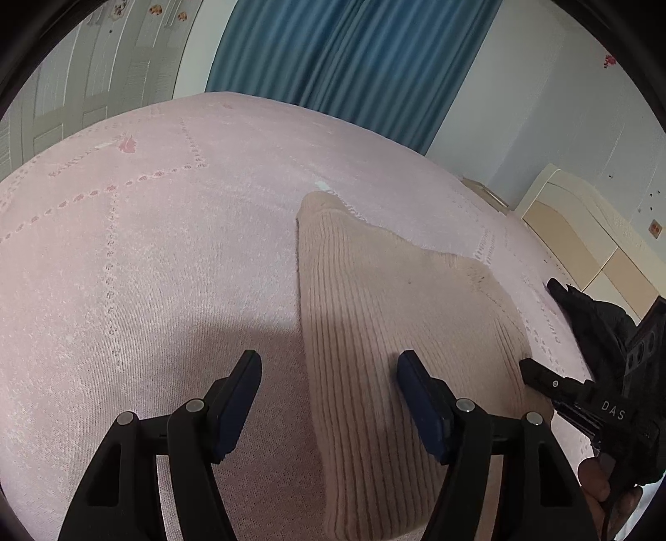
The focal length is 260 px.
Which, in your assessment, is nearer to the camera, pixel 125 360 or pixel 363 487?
pixel 363 487

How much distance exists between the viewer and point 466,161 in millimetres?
1845

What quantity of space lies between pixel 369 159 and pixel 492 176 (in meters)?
2.02

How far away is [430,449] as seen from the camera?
2.74 inches

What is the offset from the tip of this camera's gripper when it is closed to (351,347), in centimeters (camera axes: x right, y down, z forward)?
(1.2, -0.4, 0.3)

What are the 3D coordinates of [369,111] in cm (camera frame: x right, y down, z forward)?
(31.4, -137.4, 162.6)

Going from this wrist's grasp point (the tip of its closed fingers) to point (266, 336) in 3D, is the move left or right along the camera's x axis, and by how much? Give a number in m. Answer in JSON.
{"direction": "left", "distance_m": 0.044}

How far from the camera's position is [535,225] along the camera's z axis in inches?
52.23

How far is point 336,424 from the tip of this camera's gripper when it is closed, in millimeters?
37

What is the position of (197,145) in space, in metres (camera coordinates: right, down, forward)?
(-0.243, -0.265, 0.376)

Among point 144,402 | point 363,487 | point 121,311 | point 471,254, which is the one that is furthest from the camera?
point 471,254

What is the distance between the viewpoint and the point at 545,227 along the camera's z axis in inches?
48.50

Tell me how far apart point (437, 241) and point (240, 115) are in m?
0.68

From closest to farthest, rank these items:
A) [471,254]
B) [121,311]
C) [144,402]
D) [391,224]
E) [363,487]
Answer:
1. [363,487]
2. [144,402]
3. [121,311]
4. [391,224]
5. [471,254]

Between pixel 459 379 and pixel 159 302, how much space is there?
210 millimetres

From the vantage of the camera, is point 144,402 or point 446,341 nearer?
point 144,402

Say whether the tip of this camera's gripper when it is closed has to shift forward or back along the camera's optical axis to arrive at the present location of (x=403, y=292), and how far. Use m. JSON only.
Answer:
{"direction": "forward", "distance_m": 0.050}

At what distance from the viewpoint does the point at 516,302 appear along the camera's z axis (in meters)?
0.40

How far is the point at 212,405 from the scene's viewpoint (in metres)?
0.07

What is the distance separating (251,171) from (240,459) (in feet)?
1.23

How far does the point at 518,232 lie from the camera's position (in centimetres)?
100.7

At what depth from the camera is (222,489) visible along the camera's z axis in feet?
0.30

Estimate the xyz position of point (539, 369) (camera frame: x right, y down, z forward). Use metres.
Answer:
(0.167, 0.064, 0.145)

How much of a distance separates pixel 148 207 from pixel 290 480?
288mm

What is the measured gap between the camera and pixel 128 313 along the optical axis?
0.14 metres

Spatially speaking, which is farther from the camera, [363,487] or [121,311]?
[121,311]

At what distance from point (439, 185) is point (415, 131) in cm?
128.1
